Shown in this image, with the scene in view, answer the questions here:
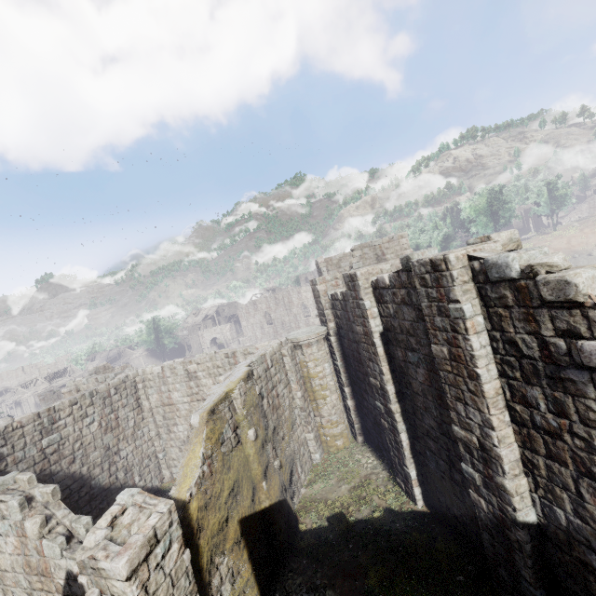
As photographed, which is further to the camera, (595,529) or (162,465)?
(162,465)

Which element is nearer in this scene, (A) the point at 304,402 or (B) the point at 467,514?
(B) the point at 467,514

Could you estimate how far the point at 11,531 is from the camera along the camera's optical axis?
6.93 meters

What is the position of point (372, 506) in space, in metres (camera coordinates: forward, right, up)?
(10.98, 2.76, -7.67)

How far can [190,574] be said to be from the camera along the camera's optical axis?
6.44 meters

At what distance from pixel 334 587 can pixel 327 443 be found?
6.64m

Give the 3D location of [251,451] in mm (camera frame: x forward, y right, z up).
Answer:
(9789, -1514, -5032)

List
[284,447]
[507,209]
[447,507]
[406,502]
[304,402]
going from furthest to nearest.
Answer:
[507,209]
[304,402]
[284,447]
[406,502]
[447,507]

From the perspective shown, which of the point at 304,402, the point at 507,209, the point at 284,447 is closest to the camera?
the point at 284,447

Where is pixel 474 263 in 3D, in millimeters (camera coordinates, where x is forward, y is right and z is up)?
(5777, 3421, 677)

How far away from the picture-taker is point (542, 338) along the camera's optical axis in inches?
193

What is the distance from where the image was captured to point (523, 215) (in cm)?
7562

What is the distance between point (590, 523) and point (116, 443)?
60.8 feet

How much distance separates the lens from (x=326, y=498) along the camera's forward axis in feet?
39.9

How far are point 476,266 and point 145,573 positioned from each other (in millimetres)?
8474

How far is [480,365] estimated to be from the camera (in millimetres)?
5859

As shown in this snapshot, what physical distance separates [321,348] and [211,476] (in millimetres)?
8191

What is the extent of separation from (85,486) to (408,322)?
53.8 ft

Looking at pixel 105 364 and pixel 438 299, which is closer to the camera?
pixel 438 299

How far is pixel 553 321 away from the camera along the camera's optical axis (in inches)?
183

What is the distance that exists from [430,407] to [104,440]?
15.8m

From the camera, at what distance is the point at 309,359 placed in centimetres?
1491

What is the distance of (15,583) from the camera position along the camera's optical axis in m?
7.08
